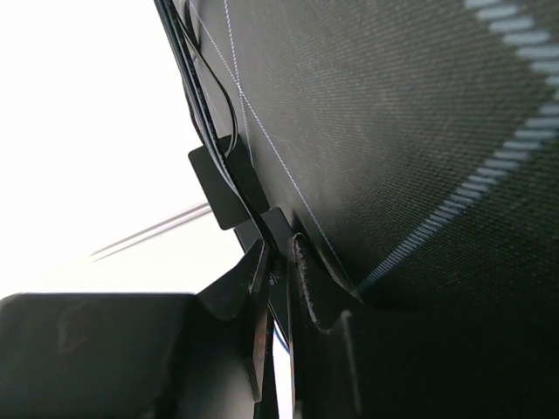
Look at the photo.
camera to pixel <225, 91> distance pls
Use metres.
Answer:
0.199 metres
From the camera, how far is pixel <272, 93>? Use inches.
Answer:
4.7 inches
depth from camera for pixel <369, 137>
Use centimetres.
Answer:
6.9 centimetres
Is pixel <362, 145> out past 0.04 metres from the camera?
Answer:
yep
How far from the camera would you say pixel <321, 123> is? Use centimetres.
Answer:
8.9 centimetres
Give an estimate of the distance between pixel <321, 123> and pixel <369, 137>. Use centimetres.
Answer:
2.2 centimetres
